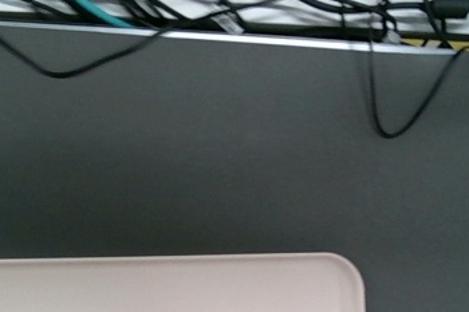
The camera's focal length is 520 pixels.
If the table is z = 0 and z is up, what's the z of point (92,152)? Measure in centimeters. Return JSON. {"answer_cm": 0.0}
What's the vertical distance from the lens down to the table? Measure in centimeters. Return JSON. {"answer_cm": 44.7}
